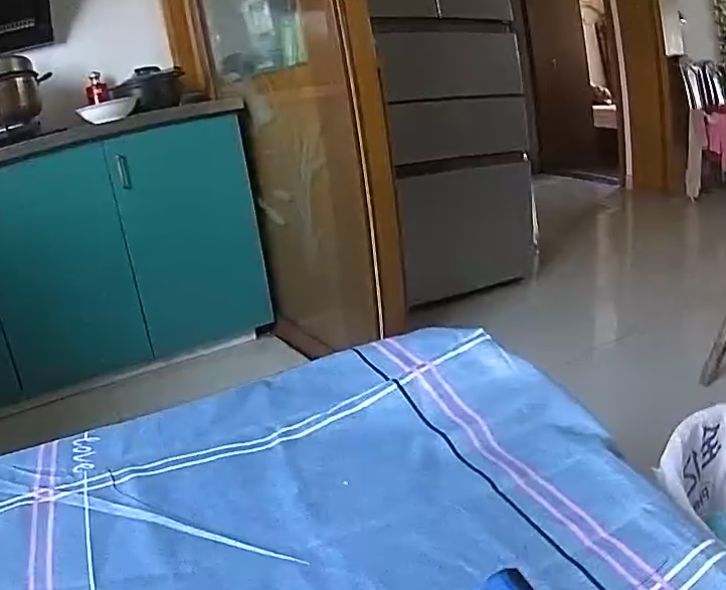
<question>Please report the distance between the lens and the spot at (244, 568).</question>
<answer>Roughly 37 centimeters</answer>
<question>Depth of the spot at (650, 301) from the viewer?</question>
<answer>Roughly 215 centimeters</answer>
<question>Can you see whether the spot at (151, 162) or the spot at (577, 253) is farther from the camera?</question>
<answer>The spot at (577, 253)</answer>
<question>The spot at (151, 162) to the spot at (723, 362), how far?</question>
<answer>Roughly 181 centimeters</answer>
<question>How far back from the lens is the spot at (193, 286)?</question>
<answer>Roughly 188 centimeters</answer>
